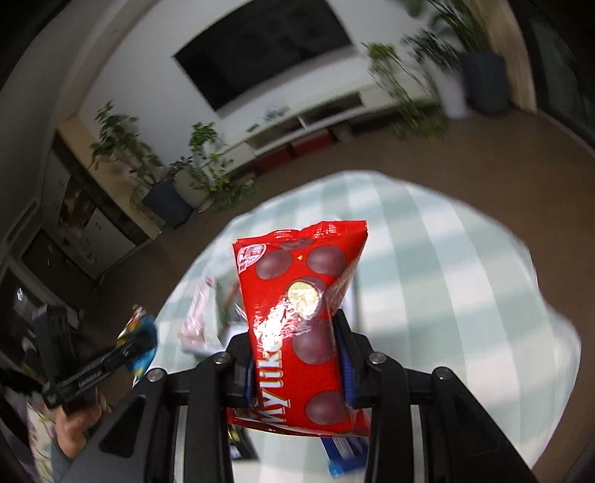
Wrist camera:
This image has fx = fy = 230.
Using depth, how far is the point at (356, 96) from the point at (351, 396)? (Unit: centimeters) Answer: Best guess: 190.8 cm.
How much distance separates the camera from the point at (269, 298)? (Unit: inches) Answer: I'd say 3.6 in.
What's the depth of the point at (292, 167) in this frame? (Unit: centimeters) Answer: Roughly 175.4 cm.
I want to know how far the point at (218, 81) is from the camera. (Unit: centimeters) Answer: The camera is 142.3 cm from the point at (218, 81).
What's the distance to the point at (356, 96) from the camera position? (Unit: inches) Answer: 55.0 in from the camera.
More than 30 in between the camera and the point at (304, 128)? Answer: yes
